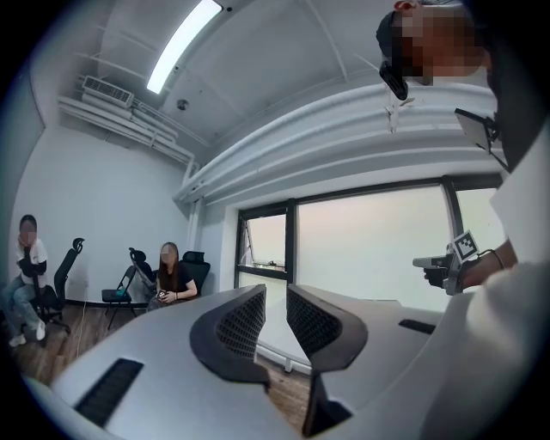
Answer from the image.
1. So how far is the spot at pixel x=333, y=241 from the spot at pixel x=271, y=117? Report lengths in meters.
1.78
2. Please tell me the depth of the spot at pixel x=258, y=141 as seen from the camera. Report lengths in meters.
0.93
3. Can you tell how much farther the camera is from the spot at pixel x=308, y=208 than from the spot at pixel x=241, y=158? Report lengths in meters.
0.24
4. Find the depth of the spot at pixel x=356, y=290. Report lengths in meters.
1.05
